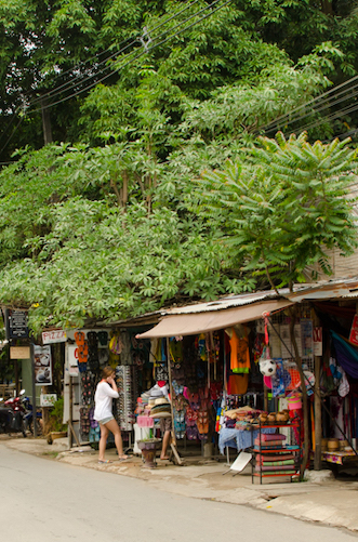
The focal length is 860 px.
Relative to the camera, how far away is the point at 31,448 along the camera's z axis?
22.1 m

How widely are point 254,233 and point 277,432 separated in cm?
332

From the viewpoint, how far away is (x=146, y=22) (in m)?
23.8

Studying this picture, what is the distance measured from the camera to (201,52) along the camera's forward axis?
74.5 feet

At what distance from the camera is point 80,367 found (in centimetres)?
2054

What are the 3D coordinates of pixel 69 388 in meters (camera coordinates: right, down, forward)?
(-2.67, 2.88, 20.79)

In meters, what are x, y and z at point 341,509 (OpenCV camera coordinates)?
(2.04, 2.98, 10.68)

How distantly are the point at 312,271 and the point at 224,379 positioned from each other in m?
2.61

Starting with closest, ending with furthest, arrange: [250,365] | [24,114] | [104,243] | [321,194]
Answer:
[321,194] < [250,365] < [104,243] < [24,114]

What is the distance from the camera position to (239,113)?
19.4 meters

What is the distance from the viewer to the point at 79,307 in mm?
17291

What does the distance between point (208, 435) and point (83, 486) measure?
12.5ft

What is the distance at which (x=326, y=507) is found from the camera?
10.9m

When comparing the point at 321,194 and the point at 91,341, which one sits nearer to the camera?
the point at 321,194

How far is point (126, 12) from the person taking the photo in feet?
78.5

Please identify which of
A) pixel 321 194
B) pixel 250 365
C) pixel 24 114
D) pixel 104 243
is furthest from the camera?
pixel 24 114

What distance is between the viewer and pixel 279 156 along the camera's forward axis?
13103 millimetres

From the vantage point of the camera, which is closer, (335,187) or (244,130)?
(335,187)

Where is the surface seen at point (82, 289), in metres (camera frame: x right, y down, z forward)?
(-1.97, 0.38, 17.55)

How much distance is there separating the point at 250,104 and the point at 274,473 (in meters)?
8.83

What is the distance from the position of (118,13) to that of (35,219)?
6.24 m

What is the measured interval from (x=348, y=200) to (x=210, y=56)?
10295 mm

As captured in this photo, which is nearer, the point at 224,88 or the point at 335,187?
the point at 335,187
